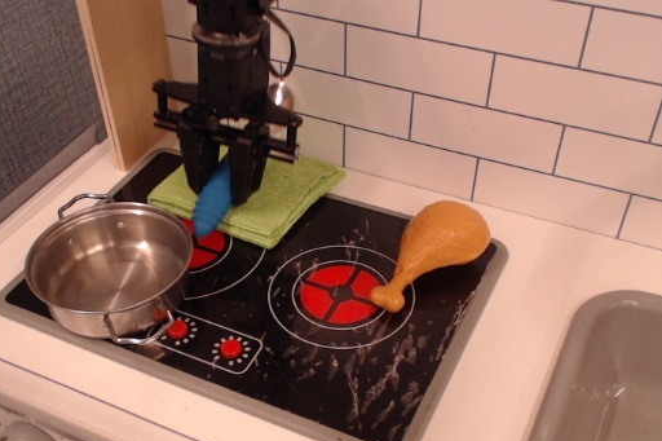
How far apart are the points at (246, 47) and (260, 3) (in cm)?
2.6
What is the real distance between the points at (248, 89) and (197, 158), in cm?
5.8
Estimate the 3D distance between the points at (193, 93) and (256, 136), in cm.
5.1
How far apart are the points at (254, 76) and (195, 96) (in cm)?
3.9
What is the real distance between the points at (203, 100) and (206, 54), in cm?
3.0
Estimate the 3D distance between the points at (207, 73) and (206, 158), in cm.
6.6
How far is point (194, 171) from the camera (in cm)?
52.2
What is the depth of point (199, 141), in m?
0.511
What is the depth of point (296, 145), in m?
0.497
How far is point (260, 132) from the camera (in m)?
0.495
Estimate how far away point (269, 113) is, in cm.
48.8
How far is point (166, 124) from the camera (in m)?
0.520
